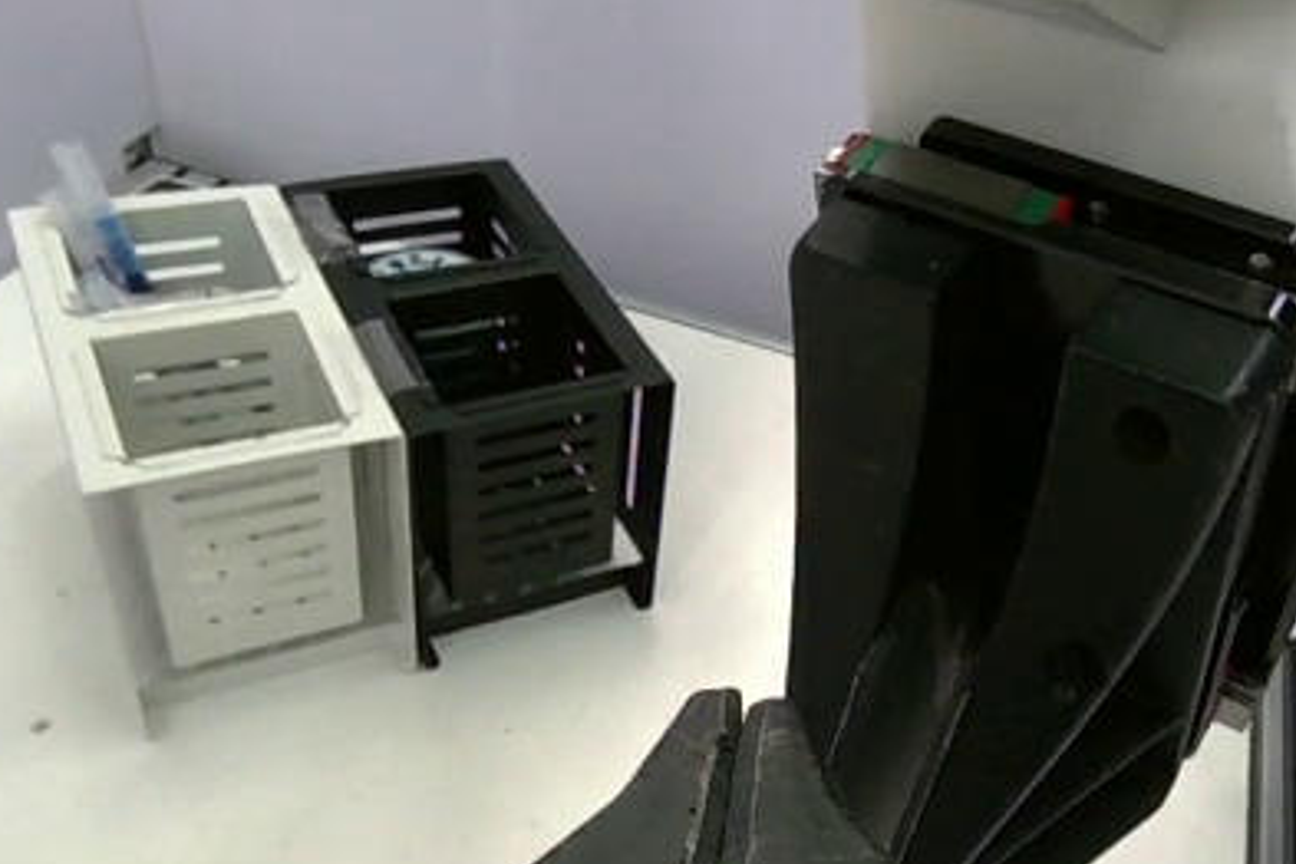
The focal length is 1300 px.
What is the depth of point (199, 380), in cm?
50.8
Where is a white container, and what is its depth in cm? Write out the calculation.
Location: (222, 413)
Edge pixels: (173, 196), (290, 663)
Apparent span = √((290 - 173)² + (663 - 196)²) = 481 px
True span ≈ 20.7 cm
Depth = focal length × true span / apparent span = 1300 × 20.7 / 481 = 55.9 cm
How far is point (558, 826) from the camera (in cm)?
51.3
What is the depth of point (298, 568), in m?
0.501
